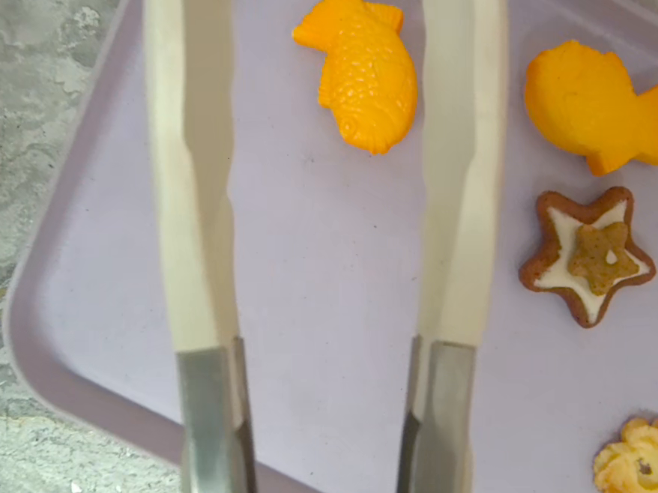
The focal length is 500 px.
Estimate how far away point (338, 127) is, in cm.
20.0
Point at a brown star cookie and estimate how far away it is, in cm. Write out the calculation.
Pixel: (590, 258)
Endpoints: (563, 195), (602, 317)
Apparent size = sqrt((602 - 563)^2 + (317 - 195)^2) = 128 px
True size: about 4.7 cm
Distance from the camera = focal length * true size / apparent size = 500 * 4.7 / 128 = 18.4 cm
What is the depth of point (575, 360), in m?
0.21
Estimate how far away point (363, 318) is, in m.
0.21
